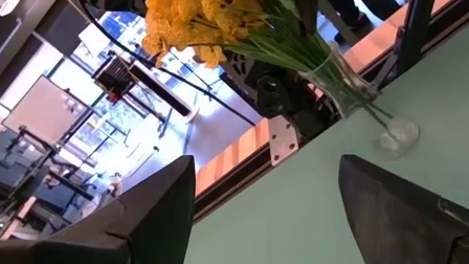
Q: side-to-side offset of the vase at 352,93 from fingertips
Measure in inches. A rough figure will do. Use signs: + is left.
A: -4
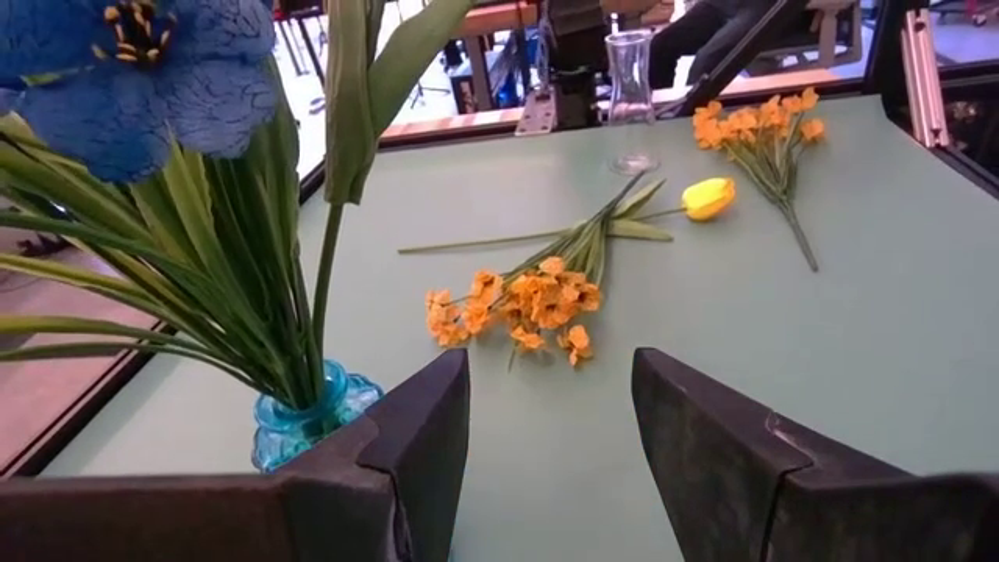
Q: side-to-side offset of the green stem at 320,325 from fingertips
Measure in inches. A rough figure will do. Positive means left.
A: +3
